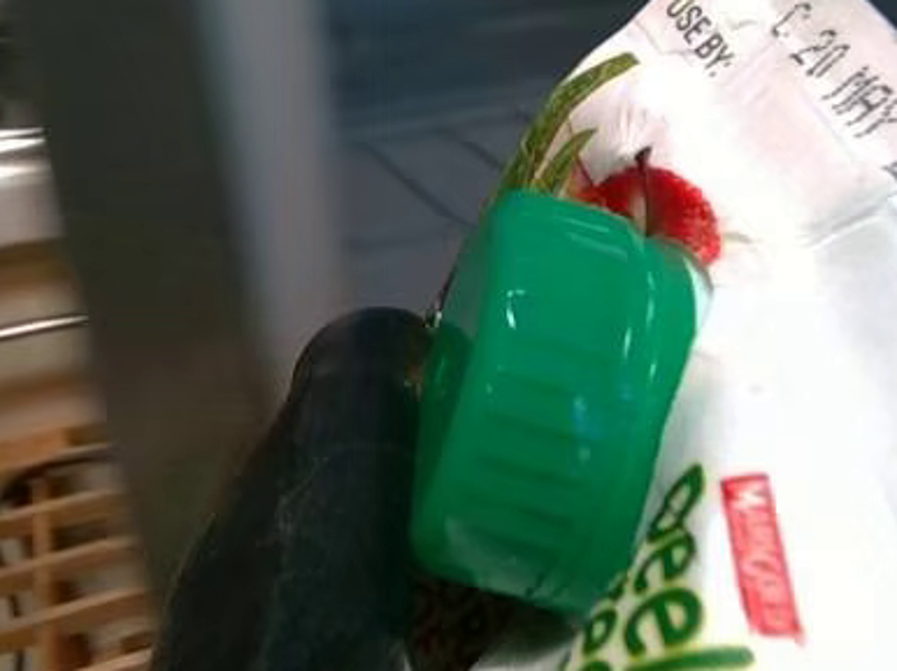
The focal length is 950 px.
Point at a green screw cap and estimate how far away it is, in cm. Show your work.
Position in the image: (561, 344)
Opposite edges: (496, 591), (597, 210)
Size in the image = sqrt((597 - 496)**2 + (591 - 210)**2) = 394 px
Real size ~ 2.7 cm
Depth = focal length * real size / size in the image = 950 * 2.7 / 394 = 6.5 cm
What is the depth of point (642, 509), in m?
0.061
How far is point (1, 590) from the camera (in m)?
0.446
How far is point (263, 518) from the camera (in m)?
0.062
